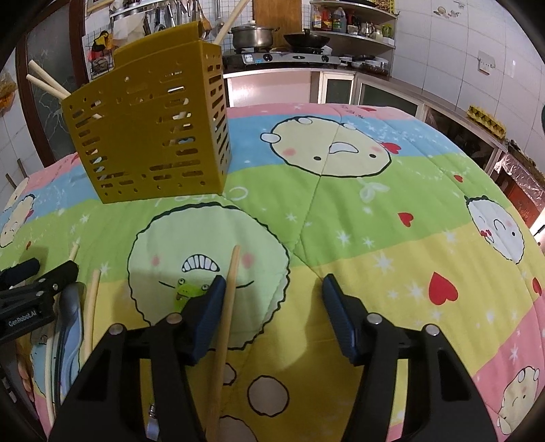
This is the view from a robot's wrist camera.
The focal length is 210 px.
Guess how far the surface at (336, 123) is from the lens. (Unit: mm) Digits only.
265
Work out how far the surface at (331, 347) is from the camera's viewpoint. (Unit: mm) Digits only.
94
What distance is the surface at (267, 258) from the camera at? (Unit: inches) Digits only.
5.2
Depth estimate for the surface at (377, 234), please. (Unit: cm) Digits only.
13.9
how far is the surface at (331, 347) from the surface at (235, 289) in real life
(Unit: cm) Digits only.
6.5
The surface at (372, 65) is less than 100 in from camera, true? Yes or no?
yes
